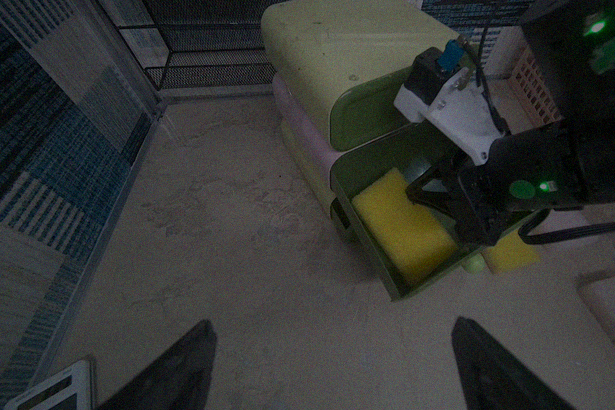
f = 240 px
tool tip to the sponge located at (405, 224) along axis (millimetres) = 182
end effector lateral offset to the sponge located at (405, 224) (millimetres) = 80 right
